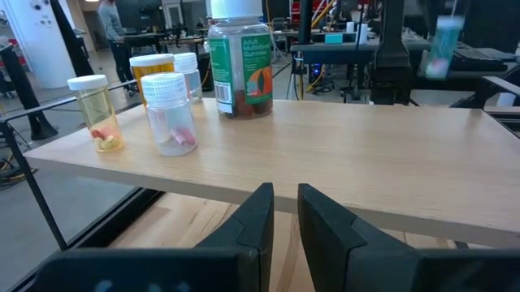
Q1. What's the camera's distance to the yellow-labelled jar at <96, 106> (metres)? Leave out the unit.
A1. 0.21

